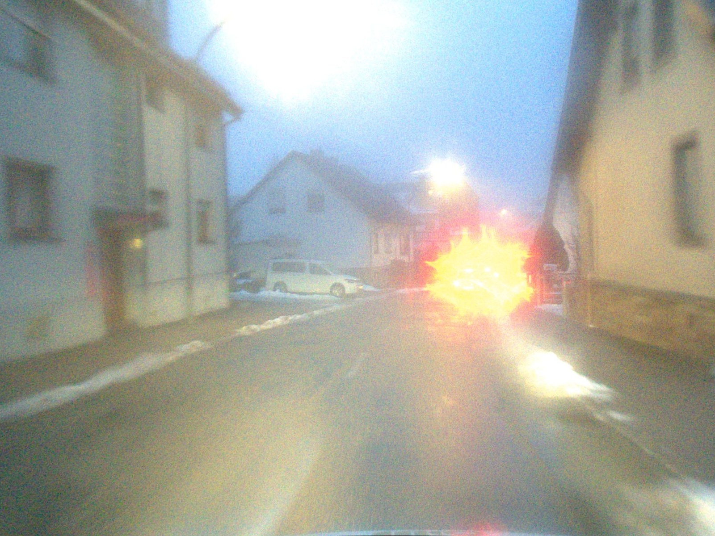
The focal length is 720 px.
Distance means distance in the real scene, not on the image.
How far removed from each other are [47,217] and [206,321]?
6867 millimetres

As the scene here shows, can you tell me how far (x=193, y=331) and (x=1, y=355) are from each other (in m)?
6.33

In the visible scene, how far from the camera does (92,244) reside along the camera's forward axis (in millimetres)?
13942

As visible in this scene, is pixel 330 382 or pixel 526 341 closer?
pixel 330 382

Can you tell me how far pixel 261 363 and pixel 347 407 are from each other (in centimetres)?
387

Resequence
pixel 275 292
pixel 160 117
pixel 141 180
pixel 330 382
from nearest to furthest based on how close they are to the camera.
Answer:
pixel 330 382, pixel 141 180, pixel 160 117, pixel 275 292

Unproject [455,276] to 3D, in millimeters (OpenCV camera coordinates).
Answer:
(5135, 442, 37731)

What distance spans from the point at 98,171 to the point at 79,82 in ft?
5.51

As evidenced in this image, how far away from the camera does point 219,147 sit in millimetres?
23739

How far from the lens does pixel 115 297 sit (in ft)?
52.0

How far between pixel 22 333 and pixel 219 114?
13761 millimetres

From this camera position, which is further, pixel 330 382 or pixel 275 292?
pixel 275 292

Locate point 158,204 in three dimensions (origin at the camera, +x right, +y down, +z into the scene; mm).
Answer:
(-4970, -1519, 18346)

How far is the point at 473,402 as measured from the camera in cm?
853

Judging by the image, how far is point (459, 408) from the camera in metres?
7.78

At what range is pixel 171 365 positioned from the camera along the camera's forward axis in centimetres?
1155

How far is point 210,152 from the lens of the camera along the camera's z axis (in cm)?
2278

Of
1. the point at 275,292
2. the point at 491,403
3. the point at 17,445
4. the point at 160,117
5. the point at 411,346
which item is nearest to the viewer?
the point at 17,445

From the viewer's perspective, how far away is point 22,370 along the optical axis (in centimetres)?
1046

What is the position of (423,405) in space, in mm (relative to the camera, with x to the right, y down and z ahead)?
(761, 1501, 8248)

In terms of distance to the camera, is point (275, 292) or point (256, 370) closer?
point (256, 370)

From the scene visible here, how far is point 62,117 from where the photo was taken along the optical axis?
42.0 feet

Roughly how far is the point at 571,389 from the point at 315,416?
335cm
